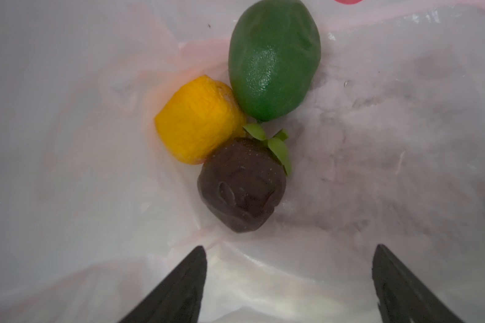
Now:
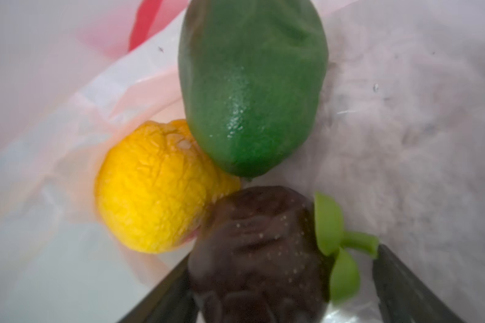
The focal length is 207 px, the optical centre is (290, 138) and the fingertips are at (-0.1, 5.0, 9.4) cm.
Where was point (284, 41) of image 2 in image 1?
[300, 46]
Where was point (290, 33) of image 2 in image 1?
[303, 42]
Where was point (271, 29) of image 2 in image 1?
[295, 37]
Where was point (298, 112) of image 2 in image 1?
[299, 85]
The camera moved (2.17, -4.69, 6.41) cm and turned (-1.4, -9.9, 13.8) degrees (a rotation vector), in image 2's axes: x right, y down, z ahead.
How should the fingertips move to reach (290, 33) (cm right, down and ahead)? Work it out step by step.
Match in image 1: (303, 42)
Lens distortion: small, but non-square pixels can throw off triangulation
Depth by eye ≈ 7.9 cm
Right of the camera ≈ 0.0 cm
Down from the camera ≈ -3.7 cm
From the fingertips = (right, down, depth) - fingertips = (0.0, -3.7, 7.9) - (-0.1, 5.0, 9.4) = (0.1, -8.7, -1.5) cm
Is that point where the fingertips would close? no
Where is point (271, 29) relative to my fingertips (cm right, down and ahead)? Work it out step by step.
Match in image 1: (295, 37)
Lens distortion: small, but non-square pixels can throw off triangulation
Depth by eye ≈ 7.5 cm
Right of the camera ≈ -0.7 cm
Down from the camera ≈ -3.7 cm
From the fingertips = (right, down, depth) - fingertips = (-0.7, -3.7, 7.5) - (-0.1, 5.0, 9.4) = (-0.6, -8.7, -1.9) cm
Is that point where the fingertips would close? no
